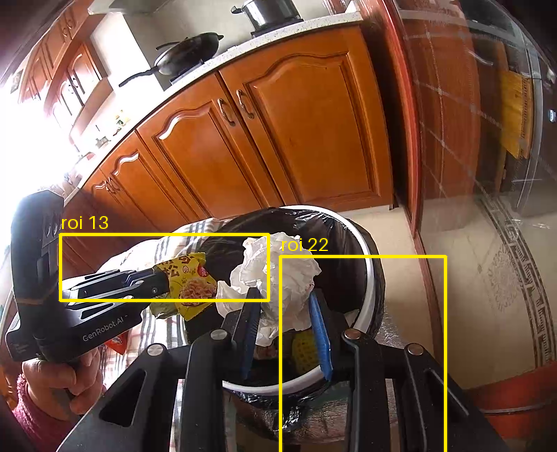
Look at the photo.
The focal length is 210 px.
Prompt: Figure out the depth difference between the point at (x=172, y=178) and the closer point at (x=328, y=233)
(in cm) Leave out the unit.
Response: 62.6

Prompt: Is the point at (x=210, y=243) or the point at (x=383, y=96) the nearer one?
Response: point at (x=210, y=243)

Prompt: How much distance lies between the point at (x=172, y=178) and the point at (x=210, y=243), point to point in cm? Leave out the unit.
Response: 78.9

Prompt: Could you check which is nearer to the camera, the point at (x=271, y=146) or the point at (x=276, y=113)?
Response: point at (x=276, y=113)

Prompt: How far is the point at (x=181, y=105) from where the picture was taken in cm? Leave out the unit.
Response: 59.0

